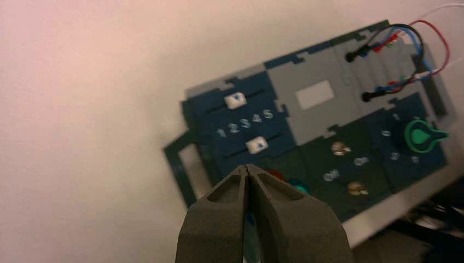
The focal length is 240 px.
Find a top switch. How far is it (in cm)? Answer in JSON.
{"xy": [236, 99], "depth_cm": 25.9}
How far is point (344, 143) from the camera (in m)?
0.298
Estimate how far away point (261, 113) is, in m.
0.280
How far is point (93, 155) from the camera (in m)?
0.301
